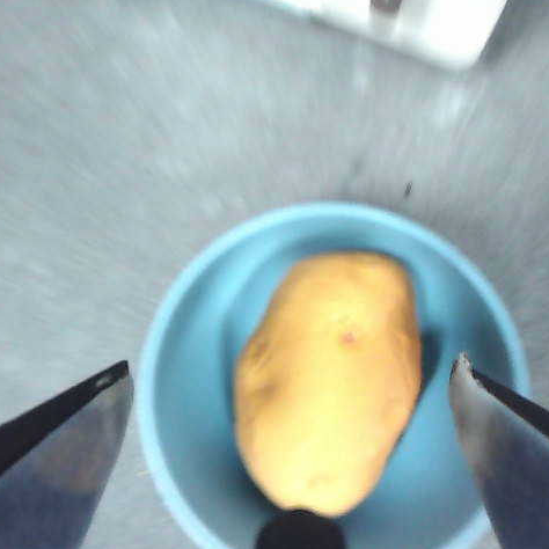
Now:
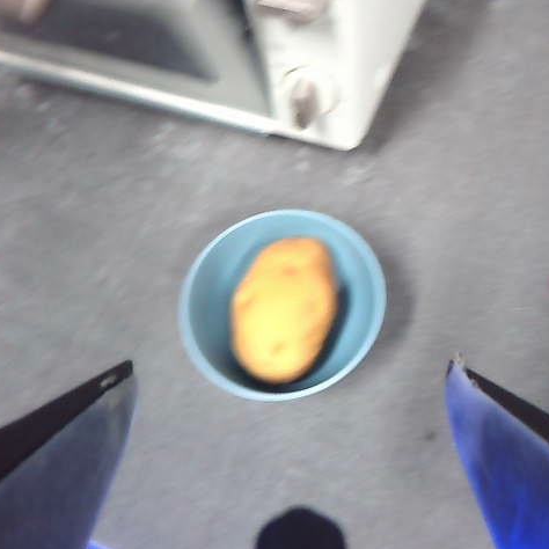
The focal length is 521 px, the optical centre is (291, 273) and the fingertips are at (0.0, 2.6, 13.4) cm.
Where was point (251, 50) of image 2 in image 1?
out of view
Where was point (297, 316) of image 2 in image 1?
[360, 430]
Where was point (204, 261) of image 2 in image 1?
[181, 297]
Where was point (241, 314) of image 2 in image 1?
[254, 408]
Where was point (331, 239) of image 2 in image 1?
[410, 252]
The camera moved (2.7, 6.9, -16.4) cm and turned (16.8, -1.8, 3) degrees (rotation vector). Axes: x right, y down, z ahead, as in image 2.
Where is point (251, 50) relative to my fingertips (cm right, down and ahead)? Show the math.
In image 1: out of view, so can't triangulate
Depth ≈ 33.4 cm
Right of the camera = (x − centre x) × depth / focal length = (251 − 291) × 33.4 / 521 = -2.6 cm
Down from the camera = (y − centre y) × depth / focal length = (50 − 273) × 33.4 / 521 = -14.3 cm
From the fingertips = (right, down, depth) − fingertips = (-2.6, -14.3, 33.4) − (0.0, 2.6, 13.4) = (-2.6, -16.9, 20.0) cm
Between the fingers? no
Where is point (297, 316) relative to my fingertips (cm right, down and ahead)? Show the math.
In image 1: (360, 430)
Lens distortion: small
Without the rotation = (360, 430) rotated by (-16.8, 1.8, -3) degrees = (402, 615)
Parallax in y = 615 − 316 = 299 px
Pixels from centre = 615 − 273 = 342 px
Depth = (focal length × move down − pixels from centre × move ahead) / parallax = (521 × 6.9 − 342 × (-16.4)) / 299 = (3594.9 − (-5608.8)) / 299 = 9203.7 / 299 = 30.8 cm
Right of the camera = (x − centre x) × depth / focal length = (297 − 291) × 30.8 / 521 = 0.4 cm
Down from the camera = (y − centre y) × depth / focal length = (316 − 273) × 30.8 / 521 = 2.5 cm
From the fingertips = (right, down, depth) − fingertips = (0.4, 2.5, 30.8) − (0.0, 2.6, 13.4) = (0.4, -0.1, 17.4) cm
Between the fingers? no
